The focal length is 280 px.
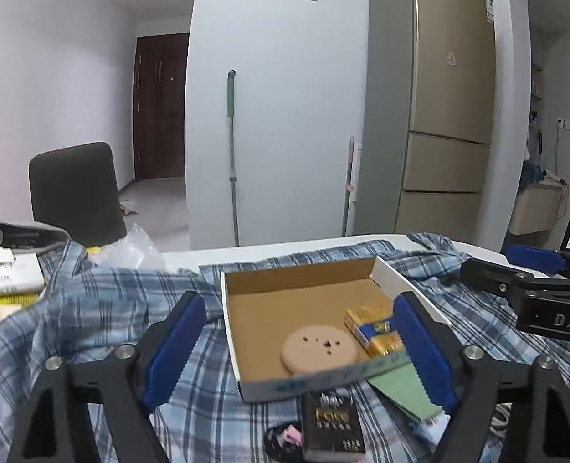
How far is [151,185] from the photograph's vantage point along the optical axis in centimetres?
361.8

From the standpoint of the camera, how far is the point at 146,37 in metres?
2.910

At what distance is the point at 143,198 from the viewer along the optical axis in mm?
3083

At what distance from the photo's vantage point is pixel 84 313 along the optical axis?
0.792 feet

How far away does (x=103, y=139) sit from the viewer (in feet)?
8.295

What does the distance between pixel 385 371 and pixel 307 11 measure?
5.072 feet

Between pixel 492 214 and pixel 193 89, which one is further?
pixel 492 214

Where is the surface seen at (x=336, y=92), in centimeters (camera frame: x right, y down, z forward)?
(26.8, -73.1, 132.7)

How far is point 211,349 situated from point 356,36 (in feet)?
5.134

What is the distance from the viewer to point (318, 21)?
114.9 centimetres

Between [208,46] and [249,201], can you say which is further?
[249,201]

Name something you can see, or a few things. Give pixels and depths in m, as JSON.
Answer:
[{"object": "small black booklet", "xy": [334, 421], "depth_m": 0.181}, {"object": "green cloth", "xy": [400, 385], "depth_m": 0.234}, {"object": "blue plaid shirt", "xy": [72, 312], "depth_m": 0.227}, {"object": "round beige puff", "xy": [319, 349], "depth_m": 0.276}, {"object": "shallow cardboard box", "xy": [300, 280], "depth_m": 0.399}]

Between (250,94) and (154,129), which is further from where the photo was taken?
(154,129)

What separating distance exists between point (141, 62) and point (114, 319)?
4167mm

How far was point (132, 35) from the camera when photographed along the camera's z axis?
2.707 meters

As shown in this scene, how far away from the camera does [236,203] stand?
1.466 meters

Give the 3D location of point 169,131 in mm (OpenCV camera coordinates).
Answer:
(-1647, -1396, 3544)

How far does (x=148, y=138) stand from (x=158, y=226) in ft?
6.122
